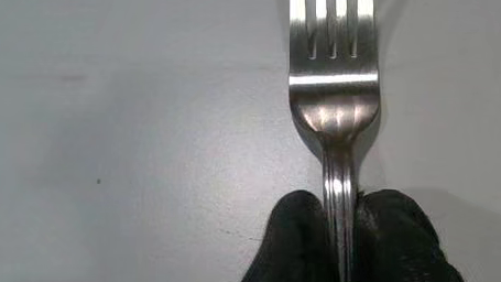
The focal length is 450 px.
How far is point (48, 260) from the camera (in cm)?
11.5
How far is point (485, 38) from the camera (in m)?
0.12
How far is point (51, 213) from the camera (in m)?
0.12
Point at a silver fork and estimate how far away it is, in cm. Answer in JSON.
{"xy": [335, 91], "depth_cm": 10.7}
